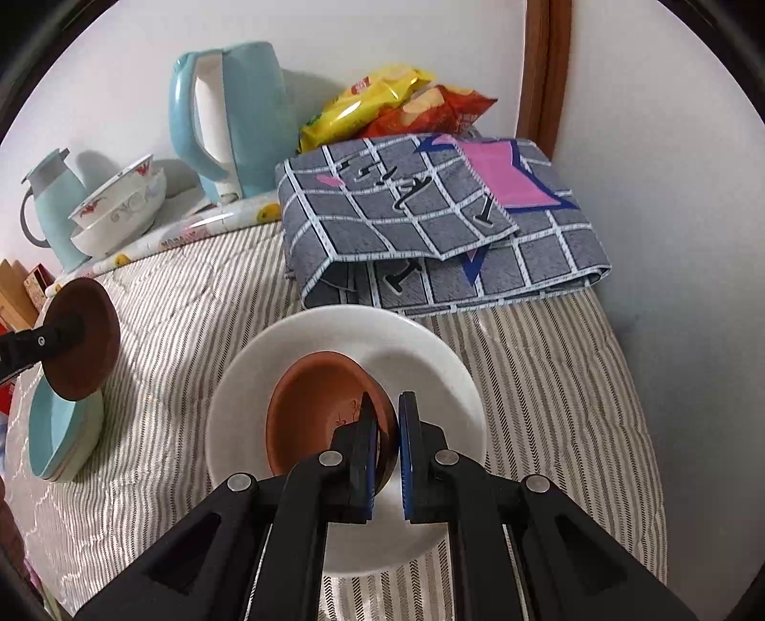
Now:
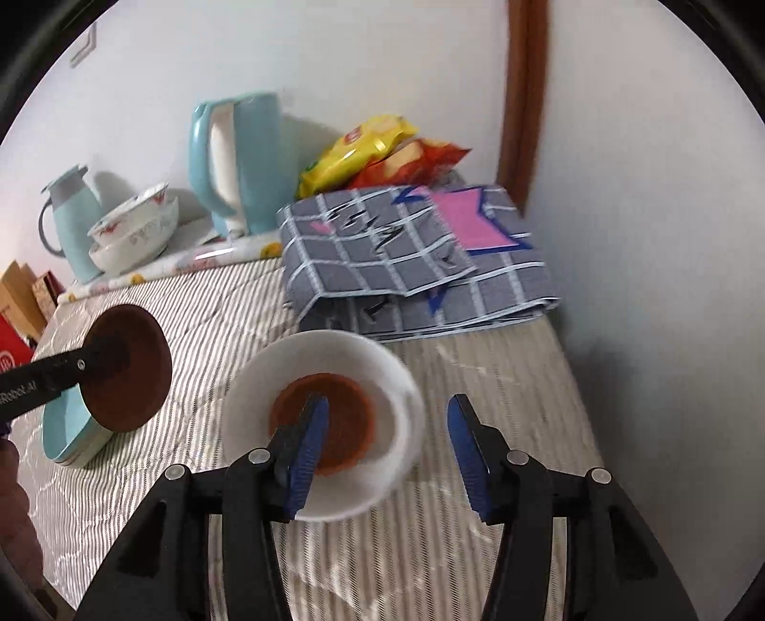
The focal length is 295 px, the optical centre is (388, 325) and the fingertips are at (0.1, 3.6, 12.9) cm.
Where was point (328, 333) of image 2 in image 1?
[343, 308]
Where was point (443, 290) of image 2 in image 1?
[482, 254]
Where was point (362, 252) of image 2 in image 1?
[381, 208]
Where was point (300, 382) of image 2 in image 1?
[307, 366]
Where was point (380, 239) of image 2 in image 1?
[401, 193]
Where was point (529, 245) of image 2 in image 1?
[572, 205]
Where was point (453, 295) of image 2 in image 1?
[493, 260]
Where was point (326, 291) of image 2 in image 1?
[339, 254]
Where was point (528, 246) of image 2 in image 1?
[571, 205]
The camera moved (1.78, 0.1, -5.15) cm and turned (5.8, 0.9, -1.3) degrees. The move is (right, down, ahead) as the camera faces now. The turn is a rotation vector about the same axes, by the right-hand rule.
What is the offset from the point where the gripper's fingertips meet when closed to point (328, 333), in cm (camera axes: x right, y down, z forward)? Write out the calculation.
Same point in image 1: (343, 308)
Lens distortion: too large to triangulate
Depth by eye ≈ 19.5 cm
Right of the camera = (x − centre x) × depth ÷ focal length = (328 − 388) × 19.5 ÷ 295 = -4.0 cm
Down from the camera = (y − centre y) × depth ÷ focal length = (333 − 325) × 19.5 ÷ 295 = 0.5 cm
From the fingertips = (right, down, depth) − fingertips = (-4.0, 0.5, 19.5) − (0.1, 3.6, 12.9) = (-4.1, -3.1, 6.6) cm
Would the fingertips close on that exact spot? no
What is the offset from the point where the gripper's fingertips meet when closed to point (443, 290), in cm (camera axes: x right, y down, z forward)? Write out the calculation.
Same point in image 1: (482, 254)
Lens distortion: too large to triangulate
Depth by eye ≈ 27.7 cm
Right of the camera = (x − centre x) × depth ÷ focal length = (443 − 388) × 27.7 ÷ 295 = 5.2 cm
Down from the camera = (y − centre y) × depth ÷ focal length = (290 − 325) × 27.7 ÷ 295 = -3.3 cm
From the fingertips = (right, down, depth) − fingertips = (5.2, -3.3, 27.7) − (0.1, 3.6, 12.9) = (5.1, -6.9, 14.8) cm
Would the fingertips close on that exact spot? no
